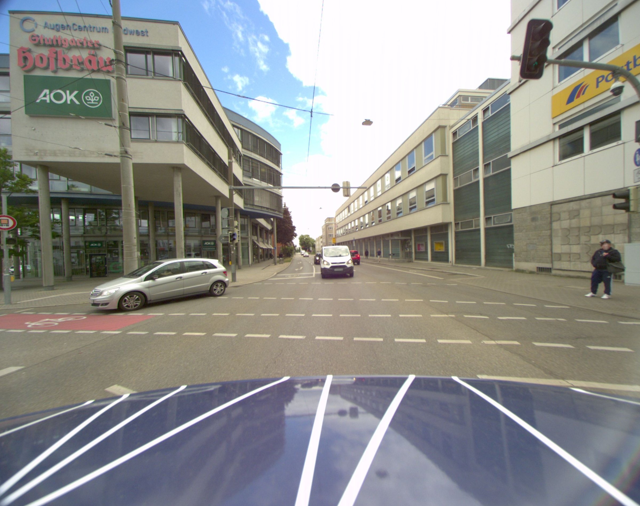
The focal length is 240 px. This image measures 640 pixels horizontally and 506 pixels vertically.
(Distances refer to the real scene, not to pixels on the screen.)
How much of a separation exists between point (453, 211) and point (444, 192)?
176 cm

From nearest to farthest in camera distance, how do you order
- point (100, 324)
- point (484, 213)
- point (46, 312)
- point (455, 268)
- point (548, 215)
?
1. point (100, 324)
2. point (46, 312)
3. point (548, 215)
4. point (484, 213)
5. point (455, 268)

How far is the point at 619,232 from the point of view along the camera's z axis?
28.1 feet

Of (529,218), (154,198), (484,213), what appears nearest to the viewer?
(529,218)

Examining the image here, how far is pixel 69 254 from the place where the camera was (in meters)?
21.6

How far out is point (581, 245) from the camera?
9.79m

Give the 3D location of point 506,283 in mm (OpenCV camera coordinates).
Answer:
(8497, 1372, 10682)

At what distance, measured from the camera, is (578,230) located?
32.5 ft

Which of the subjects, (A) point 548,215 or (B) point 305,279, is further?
(B) point 305,279

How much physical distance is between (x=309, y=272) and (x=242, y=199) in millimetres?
13870

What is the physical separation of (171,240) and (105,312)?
22009mm

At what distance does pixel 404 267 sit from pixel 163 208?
2525 centimetres

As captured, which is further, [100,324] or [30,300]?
[30,300]

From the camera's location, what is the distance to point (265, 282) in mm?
15451

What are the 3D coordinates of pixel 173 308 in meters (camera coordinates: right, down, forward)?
(-4.99, 1.92, 8.57)

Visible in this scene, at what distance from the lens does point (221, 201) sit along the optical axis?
2409 centimetres

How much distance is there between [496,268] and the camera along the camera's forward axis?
15348mm

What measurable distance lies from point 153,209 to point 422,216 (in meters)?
25.6

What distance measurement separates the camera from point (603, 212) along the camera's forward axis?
29.6ft

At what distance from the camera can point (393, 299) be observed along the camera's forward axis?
319 inches

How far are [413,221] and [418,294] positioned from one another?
17403mm

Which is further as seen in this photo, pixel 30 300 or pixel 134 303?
pixel 30 300

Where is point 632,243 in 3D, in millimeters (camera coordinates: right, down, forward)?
(11242, -352, 8227)
